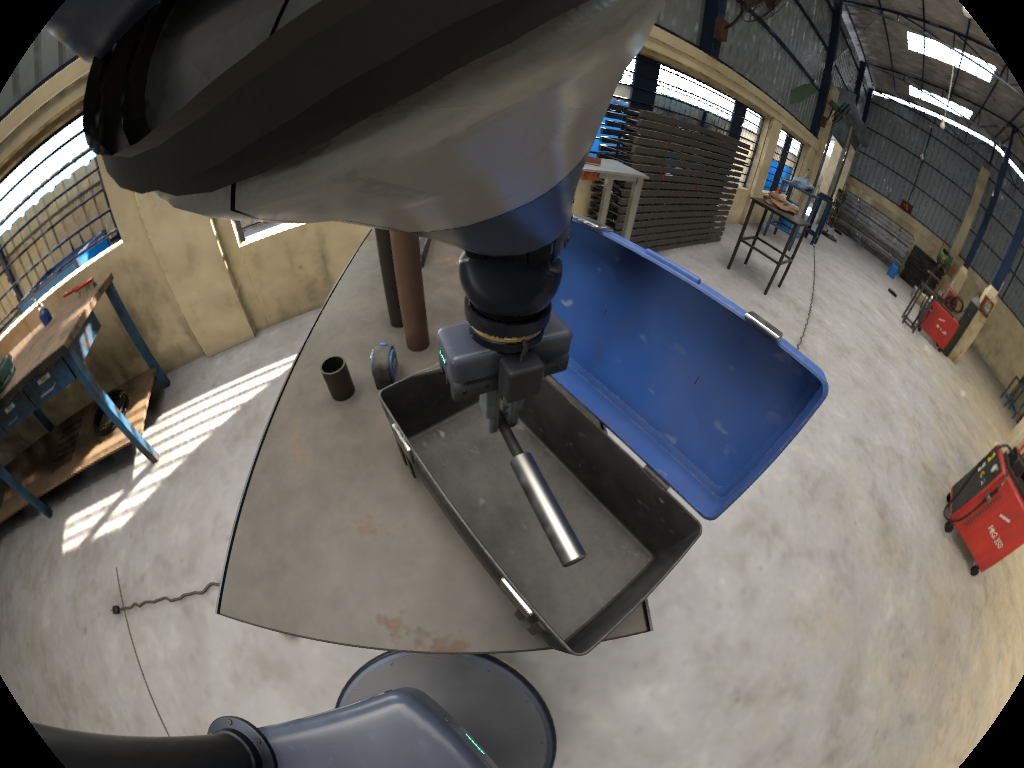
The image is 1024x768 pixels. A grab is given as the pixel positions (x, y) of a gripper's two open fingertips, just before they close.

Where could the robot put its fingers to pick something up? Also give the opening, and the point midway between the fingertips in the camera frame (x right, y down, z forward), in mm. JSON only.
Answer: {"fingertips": [[322, 392], [358, 372]], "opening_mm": 75, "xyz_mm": [-300, -3, 571]}

